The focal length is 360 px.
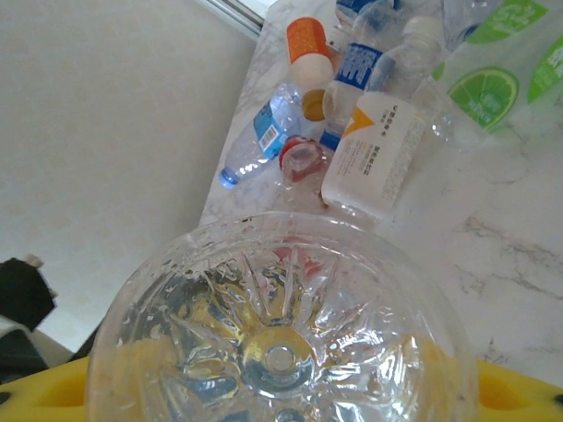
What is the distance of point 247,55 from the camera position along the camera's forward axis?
85.8 centimetres

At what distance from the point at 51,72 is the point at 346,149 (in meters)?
0.594

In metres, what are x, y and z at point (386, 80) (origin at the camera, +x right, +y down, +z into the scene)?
(0.110, -0.137, 0.383)

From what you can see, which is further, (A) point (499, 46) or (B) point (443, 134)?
(B) point (443, 134)

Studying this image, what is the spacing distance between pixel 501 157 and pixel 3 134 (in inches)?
28.23

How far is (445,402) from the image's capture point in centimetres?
6.1

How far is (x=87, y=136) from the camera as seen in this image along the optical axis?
67.4 centimetres

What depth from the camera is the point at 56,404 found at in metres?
0.063

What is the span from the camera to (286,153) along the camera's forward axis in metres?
0.420

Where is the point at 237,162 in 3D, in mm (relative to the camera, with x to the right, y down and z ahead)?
(-67, -74, 559)

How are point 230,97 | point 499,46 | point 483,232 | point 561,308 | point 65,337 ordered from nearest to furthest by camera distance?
point 561,308
point 499,46
point 483,232
point 65,337
point 230,97

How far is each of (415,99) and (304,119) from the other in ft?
0.688

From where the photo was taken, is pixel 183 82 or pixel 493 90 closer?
pixel 493 90

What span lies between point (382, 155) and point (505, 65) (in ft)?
0.340

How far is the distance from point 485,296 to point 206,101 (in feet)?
2.293

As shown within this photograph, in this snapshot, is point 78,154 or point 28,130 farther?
point 78,154

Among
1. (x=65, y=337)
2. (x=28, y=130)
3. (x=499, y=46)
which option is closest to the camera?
(x=499, y=46)

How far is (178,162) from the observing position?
0.774 metres

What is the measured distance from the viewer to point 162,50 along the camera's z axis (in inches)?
29.48

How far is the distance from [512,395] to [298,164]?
1.220 feet

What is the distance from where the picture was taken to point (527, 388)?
66 mm

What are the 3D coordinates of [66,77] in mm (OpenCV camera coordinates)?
(-386, -240, 652)

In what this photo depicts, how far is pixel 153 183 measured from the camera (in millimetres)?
746
